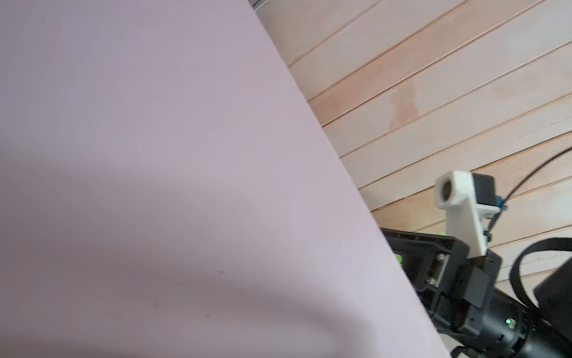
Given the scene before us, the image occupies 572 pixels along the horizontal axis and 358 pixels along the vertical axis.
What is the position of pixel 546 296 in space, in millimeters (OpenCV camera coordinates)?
(214, 90, 239)

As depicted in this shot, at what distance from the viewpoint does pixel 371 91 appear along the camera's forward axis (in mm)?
603

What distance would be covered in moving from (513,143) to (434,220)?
179 mm

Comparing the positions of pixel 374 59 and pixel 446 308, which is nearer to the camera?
pixel 446 308

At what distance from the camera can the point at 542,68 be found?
48.2 centimetres

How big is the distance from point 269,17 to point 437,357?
2.114 ft

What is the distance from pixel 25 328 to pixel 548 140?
2.117 ft

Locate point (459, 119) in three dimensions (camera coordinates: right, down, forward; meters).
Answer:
(0.300, -0.094, 0.545)

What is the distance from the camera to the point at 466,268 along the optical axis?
0.235m

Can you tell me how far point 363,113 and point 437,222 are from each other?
24.1cm

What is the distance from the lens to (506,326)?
0.784 ft

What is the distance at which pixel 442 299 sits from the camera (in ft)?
0.765

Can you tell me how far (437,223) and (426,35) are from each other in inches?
12.19

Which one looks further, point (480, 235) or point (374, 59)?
point (374, 59)

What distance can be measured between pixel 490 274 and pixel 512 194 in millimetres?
385

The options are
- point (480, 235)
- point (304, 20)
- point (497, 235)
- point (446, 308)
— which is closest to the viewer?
point (446, 308)

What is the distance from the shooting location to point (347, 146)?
0.644 meters

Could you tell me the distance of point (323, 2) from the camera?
610 mm

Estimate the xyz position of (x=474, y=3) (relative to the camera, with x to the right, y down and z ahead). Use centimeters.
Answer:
(29.6, -25.3, 50.7)

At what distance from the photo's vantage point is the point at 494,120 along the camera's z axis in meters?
0.521

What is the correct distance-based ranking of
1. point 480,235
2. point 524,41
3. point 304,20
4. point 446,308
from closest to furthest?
point 446,308
point 480,235
point 524,41
point 304,20

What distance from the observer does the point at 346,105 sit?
0.629 metres

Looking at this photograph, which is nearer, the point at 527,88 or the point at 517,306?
the point at 517,306
